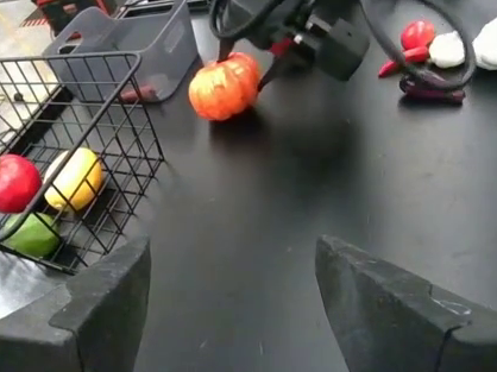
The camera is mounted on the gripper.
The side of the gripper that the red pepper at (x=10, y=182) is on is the left.
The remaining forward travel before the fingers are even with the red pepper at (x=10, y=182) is 306 millimetres.
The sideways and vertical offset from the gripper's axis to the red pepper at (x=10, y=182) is 223 millimetres to the left and 89 millimetres down.
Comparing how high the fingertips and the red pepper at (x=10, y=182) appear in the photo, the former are lower.
